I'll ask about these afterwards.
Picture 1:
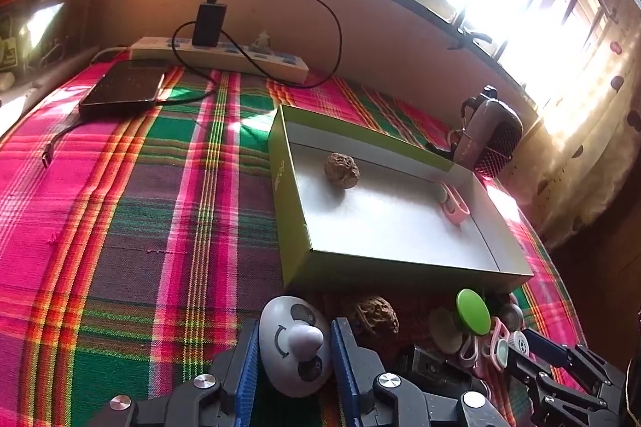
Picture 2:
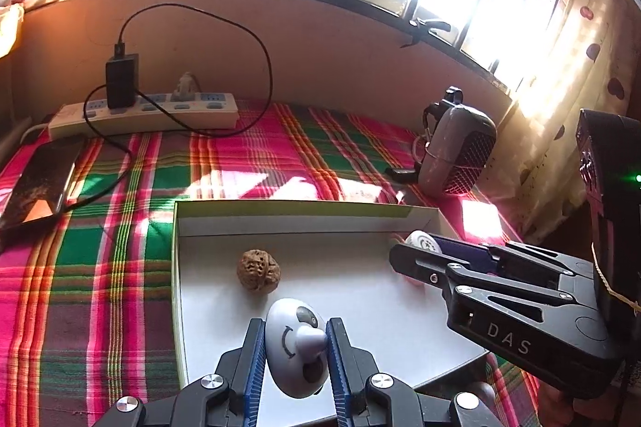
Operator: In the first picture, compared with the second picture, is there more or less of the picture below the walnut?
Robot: More
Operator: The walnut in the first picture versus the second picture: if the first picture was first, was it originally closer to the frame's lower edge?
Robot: No
